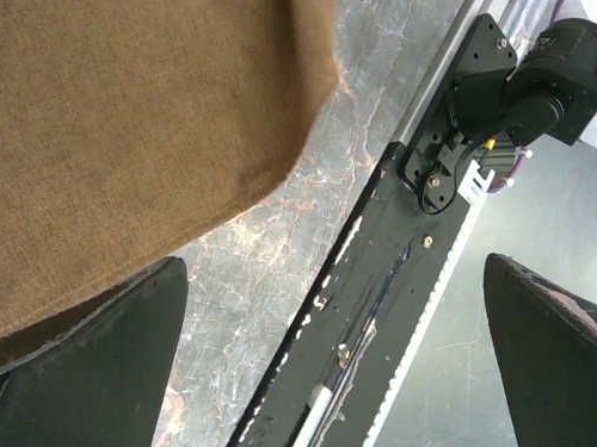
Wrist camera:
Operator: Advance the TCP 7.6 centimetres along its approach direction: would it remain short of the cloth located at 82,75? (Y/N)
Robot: Y
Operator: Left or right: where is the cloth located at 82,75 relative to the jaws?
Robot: left
